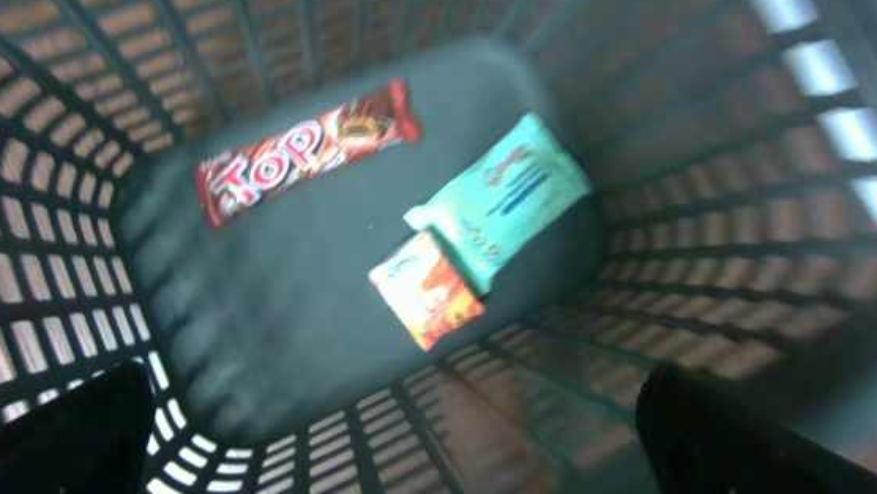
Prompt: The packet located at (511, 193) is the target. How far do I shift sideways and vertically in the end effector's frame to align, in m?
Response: 0.094 meters to the right, 0.093 meters down

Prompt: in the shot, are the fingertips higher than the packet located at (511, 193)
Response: no

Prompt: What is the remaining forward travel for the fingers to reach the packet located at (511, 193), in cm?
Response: 29.7 centimeters

